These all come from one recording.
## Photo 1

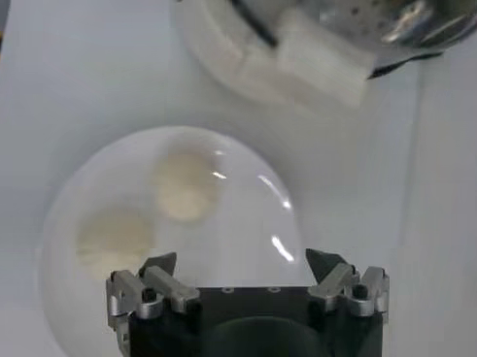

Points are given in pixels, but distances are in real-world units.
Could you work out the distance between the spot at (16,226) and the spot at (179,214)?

17.7 centimetres

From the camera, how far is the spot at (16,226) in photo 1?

33.5 centimetres

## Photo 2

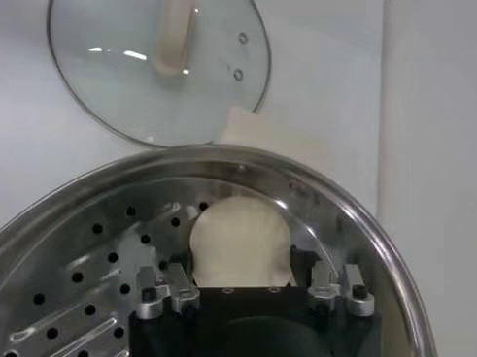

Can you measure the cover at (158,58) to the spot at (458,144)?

49.7 centimetres

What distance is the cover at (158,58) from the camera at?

38.6 centimetres

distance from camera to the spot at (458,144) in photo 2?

54.2 centimetres

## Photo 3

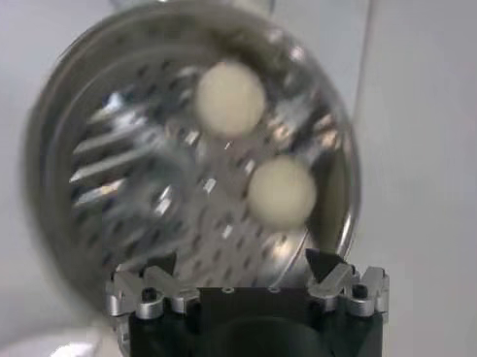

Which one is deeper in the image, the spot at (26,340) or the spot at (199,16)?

the spot at (26,340)

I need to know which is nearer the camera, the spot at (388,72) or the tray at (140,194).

the tray at (140,194)

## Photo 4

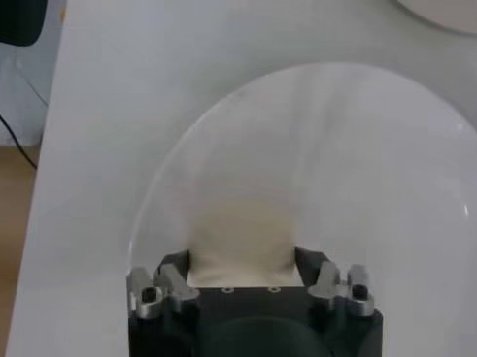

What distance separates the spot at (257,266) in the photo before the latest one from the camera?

34.5 centimetres

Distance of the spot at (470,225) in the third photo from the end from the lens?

53.8 centimetres

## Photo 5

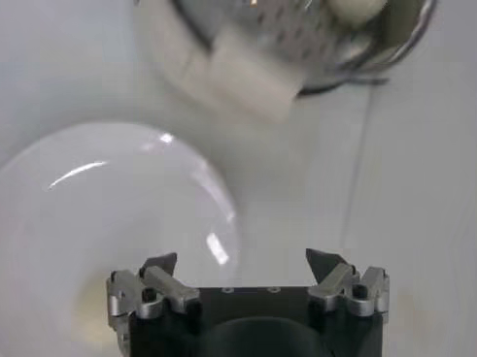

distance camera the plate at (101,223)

39.0 centimetres

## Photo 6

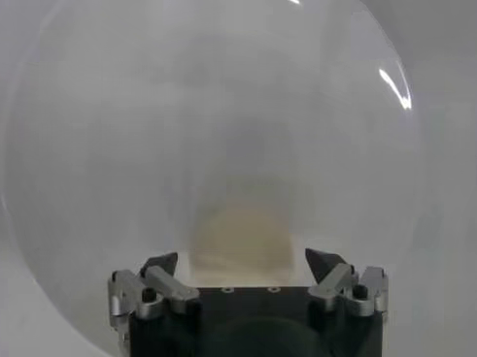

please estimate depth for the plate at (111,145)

22.0 centimetres

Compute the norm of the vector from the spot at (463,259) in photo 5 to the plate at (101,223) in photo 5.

46.4 centimetres

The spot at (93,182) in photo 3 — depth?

29.5 centimetres

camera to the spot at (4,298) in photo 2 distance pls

18.6 centimetres

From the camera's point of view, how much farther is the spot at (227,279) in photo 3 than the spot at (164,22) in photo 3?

4.5 centimetres

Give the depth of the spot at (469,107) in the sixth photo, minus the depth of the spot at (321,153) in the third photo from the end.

7.6 centimetres

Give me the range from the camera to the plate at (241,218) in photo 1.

42.5 centimetres

